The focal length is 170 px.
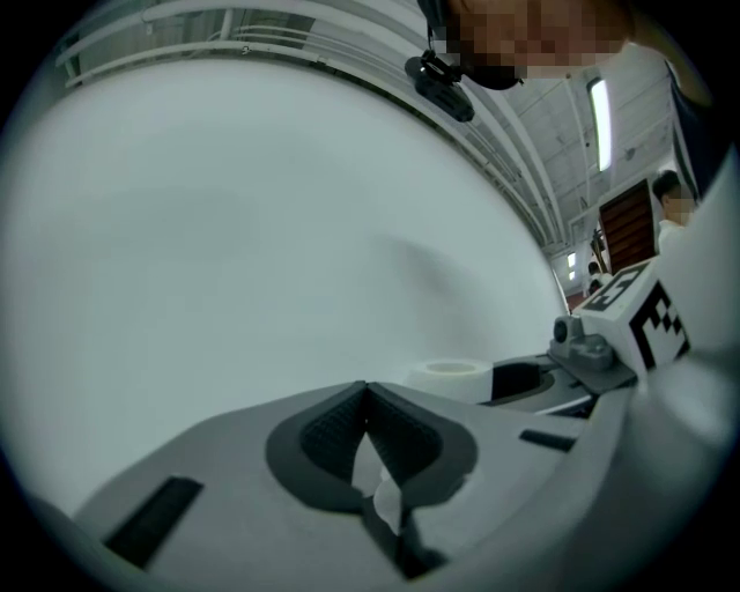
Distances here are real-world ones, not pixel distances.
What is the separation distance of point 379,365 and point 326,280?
0.10 metres

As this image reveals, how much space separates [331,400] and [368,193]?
0.26 metres

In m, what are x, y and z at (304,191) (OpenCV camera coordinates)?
(-0.082, -0.130, 0.189)

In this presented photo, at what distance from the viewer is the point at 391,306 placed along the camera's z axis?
7.59 inches

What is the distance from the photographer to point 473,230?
393 millimetres

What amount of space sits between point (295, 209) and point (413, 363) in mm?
217

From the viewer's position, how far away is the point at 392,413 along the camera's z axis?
3.02 inches

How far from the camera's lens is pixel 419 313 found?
0.688 ft

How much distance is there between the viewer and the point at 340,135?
272 millimetres

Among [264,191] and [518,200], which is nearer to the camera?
[264,191]

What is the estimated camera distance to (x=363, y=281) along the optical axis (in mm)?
186

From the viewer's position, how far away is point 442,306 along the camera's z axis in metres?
0.23

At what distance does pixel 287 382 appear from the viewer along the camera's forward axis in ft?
0.40

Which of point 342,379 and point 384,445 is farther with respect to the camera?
point 342,379

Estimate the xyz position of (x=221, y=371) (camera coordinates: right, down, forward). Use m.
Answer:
(-0.113, 0.057, 0.102)

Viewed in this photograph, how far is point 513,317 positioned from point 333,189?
47.8 centimetres

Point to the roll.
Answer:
(450, 374)

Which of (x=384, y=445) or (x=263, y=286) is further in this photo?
(x=263, y=286)
